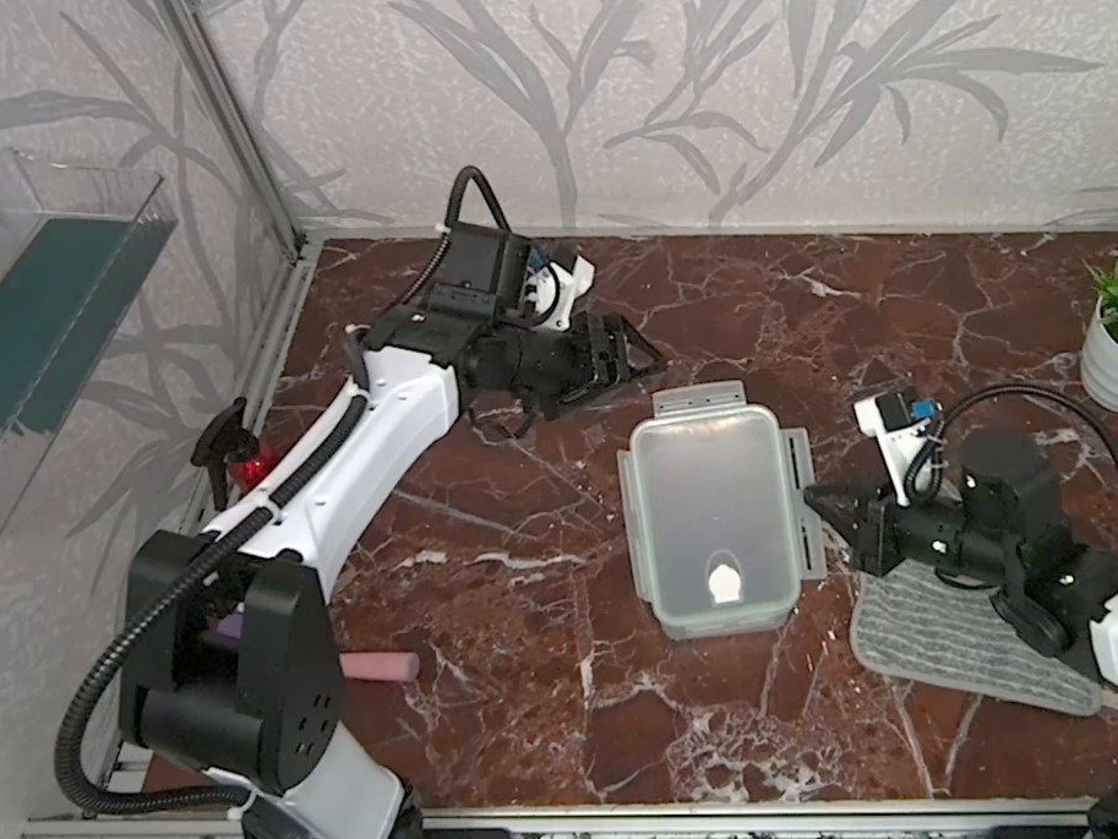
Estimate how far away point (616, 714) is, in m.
0.839
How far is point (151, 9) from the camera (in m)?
0.964
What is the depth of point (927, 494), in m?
0.731
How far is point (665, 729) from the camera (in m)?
0.828
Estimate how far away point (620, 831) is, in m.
0.780
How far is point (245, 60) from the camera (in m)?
1.053
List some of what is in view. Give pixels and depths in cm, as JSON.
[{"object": "green sponge pad", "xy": [32, 355], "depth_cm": 63.8}, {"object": "potted plant white pot", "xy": [1114, 377], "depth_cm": 99.0}]
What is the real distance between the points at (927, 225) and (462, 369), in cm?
82.9
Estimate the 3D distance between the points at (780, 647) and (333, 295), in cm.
71.3
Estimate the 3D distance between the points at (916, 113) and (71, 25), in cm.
91.3
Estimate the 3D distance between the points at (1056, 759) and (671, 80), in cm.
81.7
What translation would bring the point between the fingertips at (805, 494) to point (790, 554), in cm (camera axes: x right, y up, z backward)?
-1.3, -5.6, -0.6
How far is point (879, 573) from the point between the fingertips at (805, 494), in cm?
11.3
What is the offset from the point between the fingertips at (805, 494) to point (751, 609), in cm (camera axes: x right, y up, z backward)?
-4.8, -10.8, -1.2
